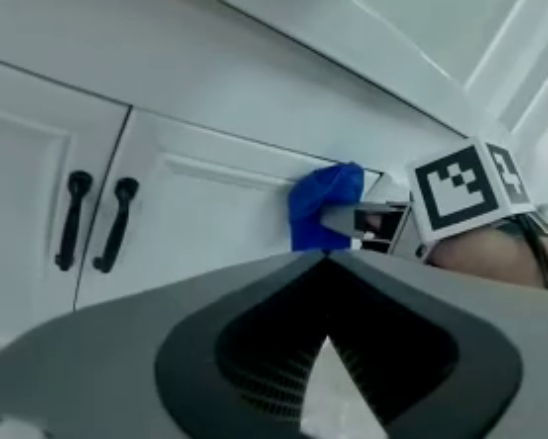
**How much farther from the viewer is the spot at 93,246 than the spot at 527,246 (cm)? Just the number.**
10.8

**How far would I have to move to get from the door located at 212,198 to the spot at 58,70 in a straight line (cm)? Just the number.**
17.3

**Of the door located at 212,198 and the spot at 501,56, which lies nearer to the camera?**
door located at 212,198

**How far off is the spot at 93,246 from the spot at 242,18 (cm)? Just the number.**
25.1

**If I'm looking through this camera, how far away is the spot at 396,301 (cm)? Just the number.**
7.9

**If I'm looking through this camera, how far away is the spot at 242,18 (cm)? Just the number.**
17.1

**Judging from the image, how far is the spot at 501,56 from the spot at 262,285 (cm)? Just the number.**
179.2

